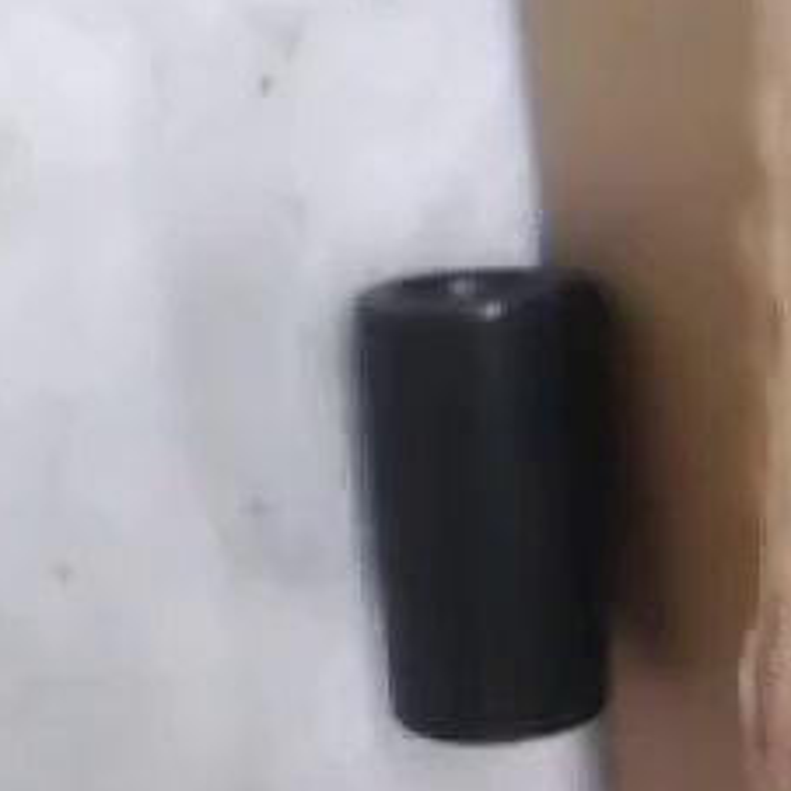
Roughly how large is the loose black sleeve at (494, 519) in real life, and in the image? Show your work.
Real span: about 3.7 cm
Edges: (479, 272), (509, 740)
Span in pixels = sqrt((509 - 479)^2 + (740 - 272)^2) = 469 px
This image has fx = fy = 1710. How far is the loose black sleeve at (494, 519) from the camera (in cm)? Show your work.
Depth = focal length * real span / span in pixels = 1710 * 3.7 / 469 = 13.5 cm
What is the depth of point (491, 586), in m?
0.134
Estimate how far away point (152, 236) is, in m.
0.125
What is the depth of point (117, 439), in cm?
12.7
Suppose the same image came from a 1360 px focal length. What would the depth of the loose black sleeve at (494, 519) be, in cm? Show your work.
Depth = focal length * real span / span in pixels = 1360 * 3.7 / 469 = 10.7 cm
